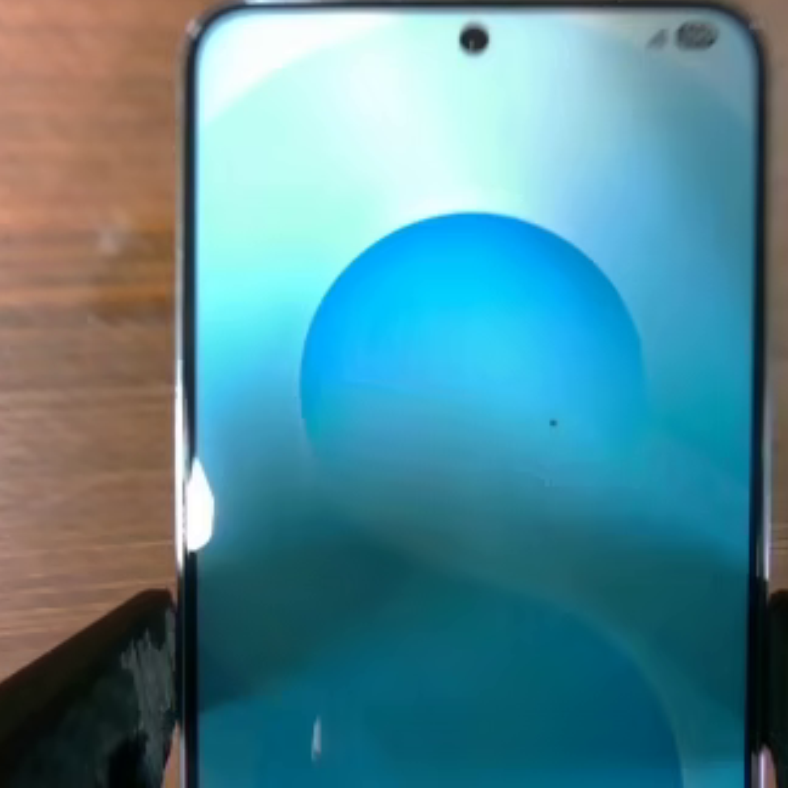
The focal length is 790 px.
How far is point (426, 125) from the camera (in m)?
0.09
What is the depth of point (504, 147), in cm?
9.0
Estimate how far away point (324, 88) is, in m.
0.09
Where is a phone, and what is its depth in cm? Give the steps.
Pixel: (473, 402)
Endpoints: (178, 388), (766, 392)
Size in the image = √((766 - 178)² + (392 - 388)²) = 588 px
True size ≈ 7.0 cm
Distance from the camera = focal length × true size / size in the image = 790 × 7.0 / 588 = 9.4 cm
